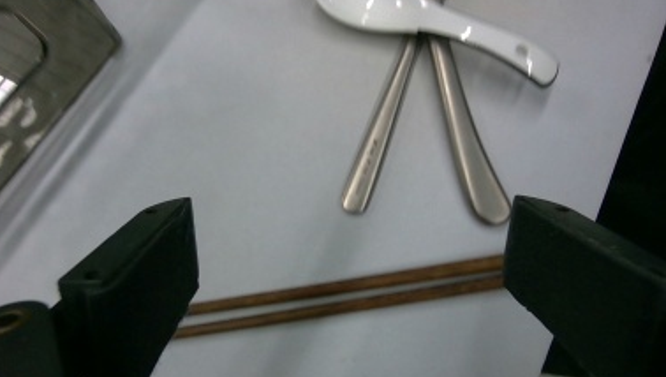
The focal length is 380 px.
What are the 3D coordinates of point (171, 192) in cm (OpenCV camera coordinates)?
(-8.1, 0.2, 18.9)

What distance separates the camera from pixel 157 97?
203 millimetres

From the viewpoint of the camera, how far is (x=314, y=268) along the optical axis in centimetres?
17.9

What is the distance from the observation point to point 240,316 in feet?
0.57

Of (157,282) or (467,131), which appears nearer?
(157,282)

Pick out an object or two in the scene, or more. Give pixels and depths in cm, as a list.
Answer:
- brown chopsticks (344,286): 17.6 cm

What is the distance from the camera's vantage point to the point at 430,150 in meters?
0.19

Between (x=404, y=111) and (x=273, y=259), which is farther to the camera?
(x=404, y=111)

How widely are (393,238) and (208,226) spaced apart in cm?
8.9

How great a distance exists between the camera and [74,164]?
0.19 m

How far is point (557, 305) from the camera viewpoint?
83mm

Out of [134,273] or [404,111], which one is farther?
[404,111]

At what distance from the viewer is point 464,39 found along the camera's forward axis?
187mm

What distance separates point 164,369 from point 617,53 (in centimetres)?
27.7

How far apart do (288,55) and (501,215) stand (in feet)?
0.45

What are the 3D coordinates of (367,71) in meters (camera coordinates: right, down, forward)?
(0.018, -0.063, 0.207)

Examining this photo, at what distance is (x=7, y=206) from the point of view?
18.6 cm

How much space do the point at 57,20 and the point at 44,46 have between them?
13 mm
